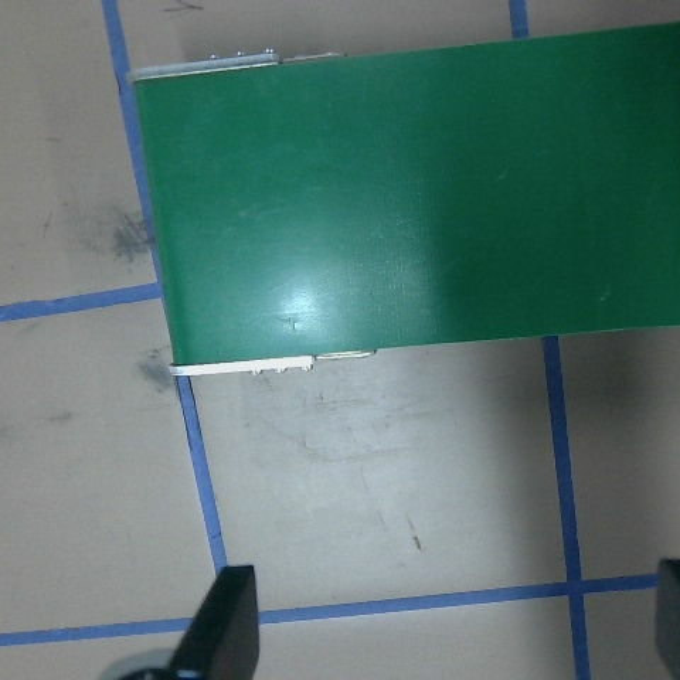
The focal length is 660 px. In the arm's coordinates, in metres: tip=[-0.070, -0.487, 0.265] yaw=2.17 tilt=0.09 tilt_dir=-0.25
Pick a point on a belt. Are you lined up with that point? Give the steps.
Belt: at (510, 184)
Where the gripper would land: (448, 361)
Error right in the picture ≈ 0.033 m
Error up in the picture ≈ 0.106 m
Picture right, in the arm's axes = (cos(yaw), sin(yaw)) = (cos(2.17), sin(2.17)) = (-0.564, 0.826)
Picture up, in the arm's axes = (-sin(yaw), cos(yaw)) = (-0.826, -0.564)
Move = error right × picture right + error up × picture up = 0.033 × (-0.564, 0.826) + 0.106 × (-0.826, -0.564) = (-0.106, -0.033) m
New position = tip + move = (-0.070, -0.487) + (-0.106, -0.033) = (-0.176, -0.520) m
Distance to move = √((-0.106)² + (-0.033)²) = 0.111 m
Lined up (within 0.02 m)? 0.111 ≥ 0.02, so no
